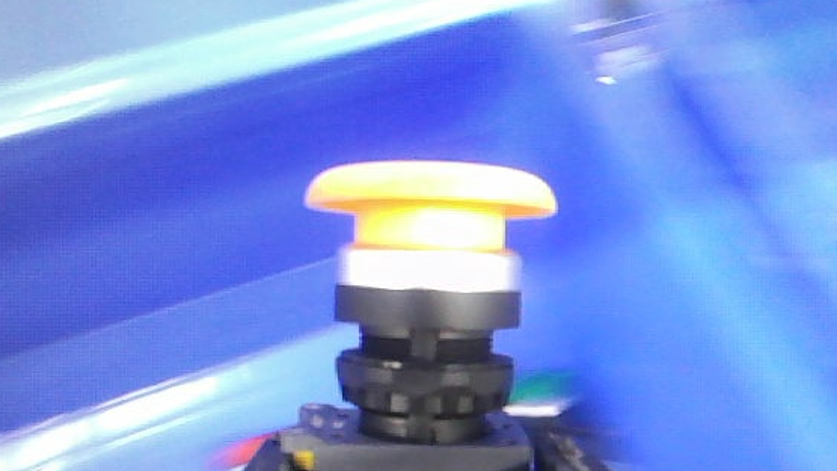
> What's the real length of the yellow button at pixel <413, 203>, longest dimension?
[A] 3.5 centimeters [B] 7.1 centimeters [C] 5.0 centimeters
A
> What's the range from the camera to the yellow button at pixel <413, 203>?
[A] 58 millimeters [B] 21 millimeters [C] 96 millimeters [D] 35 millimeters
C
